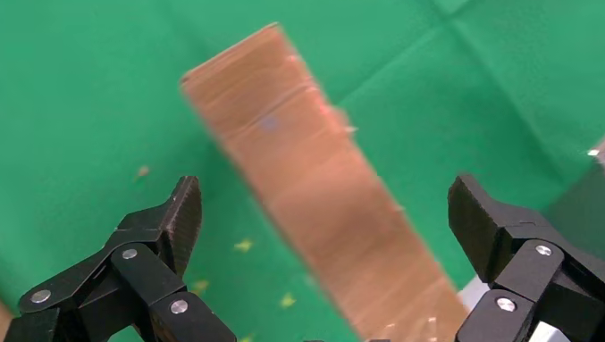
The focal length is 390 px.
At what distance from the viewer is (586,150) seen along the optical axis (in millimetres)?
507

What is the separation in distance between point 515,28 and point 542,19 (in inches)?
1.68

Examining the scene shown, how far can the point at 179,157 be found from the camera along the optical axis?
1.296 ft

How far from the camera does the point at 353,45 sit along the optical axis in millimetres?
430

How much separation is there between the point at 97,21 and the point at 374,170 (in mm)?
325

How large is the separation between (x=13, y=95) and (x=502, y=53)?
533 millimetres

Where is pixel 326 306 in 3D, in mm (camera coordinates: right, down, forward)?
(27, 152, 437)

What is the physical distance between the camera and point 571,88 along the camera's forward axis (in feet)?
1.63

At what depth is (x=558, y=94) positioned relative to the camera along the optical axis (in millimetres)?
492

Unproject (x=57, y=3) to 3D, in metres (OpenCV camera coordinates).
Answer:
(-0.235, -0.161, 0.366)

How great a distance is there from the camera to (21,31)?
0.36m

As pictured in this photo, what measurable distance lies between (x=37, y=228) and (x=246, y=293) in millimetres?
213

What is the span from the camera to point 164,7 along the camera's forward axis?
1.273ft

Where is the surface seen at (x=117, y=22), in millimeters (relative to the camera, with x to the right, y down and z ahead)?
(-183, -147, 379)

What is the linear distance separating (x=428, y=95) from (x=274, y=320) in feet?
1.01

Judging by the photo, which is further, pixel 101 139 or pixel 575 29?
pixel 575 29

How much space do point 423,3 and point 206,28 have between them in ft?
0.81

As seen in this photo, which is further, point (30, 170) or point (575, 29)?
point (575, 29)

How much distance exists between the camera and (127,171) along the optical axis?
38.4 cm

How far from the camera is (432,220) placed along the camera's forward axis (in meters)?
0.46

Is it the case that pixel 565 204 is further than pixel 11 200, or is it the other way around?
pixel 565 204
